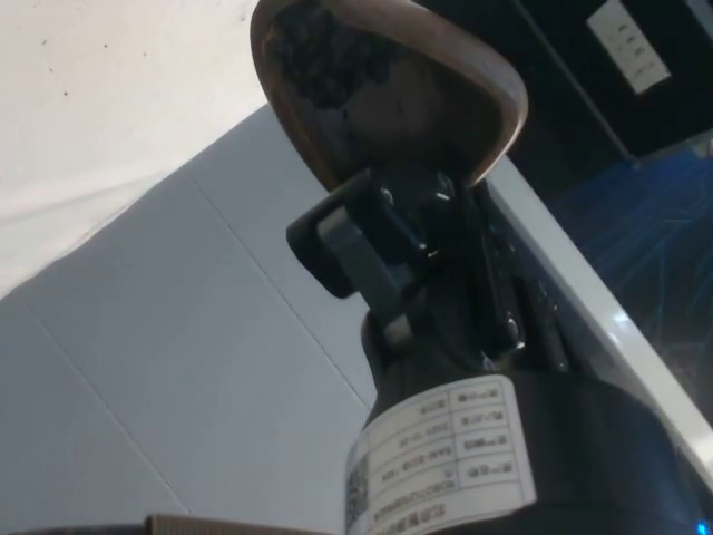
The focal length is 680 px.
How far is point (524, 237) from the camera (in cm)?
156.7
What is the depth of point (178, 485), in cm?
130.0
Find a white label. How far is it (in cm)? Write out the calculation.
Location: (613, 25)
Edges: (612, 57), (643, 35)
Span in pixels = √((643 - 612)² + (57 - 35)²) = 38 px
Physical span ≈ 11.5 cm
Distance from the camera = focal length · physical span / span in pixels = 680 · 11.5 / 38 = 205.8 cm
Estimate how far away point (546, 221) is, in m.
1.541
